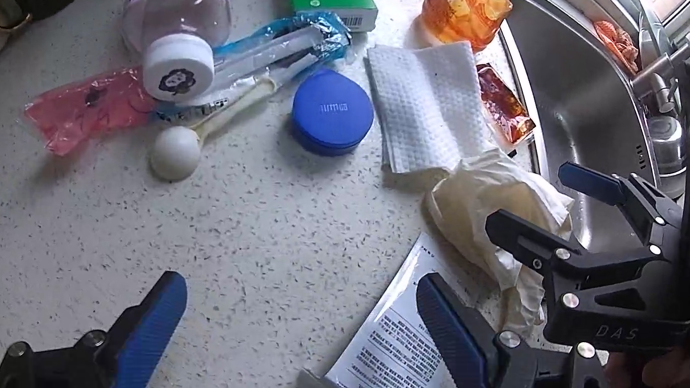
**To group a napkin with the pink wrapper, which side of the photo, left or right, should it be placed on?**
left

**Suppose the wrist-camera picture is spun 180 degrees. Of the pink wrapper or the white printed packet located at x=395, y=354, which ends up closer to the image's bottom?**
the pink wrapper

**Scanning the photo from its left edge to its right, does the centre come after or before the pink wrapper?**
after

